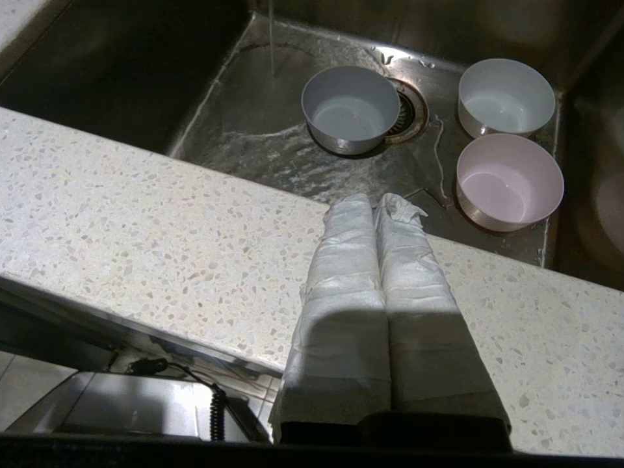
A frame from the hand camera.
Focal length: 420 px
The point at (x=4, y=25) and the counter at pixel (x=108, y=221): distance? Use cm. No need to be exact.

Approx. 19 cm

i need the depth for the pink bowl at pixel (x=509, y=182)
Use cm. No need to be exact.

Approx. 50 cm

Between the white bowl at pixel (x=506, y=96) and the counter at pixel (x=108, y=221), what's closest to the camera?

The counter

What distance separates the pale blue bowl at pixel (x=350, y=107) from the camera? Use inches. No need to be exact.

Approx. 22 in

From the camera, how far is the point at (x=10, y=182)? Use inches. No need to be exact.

Approx. 10 in

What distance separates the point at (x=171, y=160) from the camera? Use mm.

Approx. 256 mm

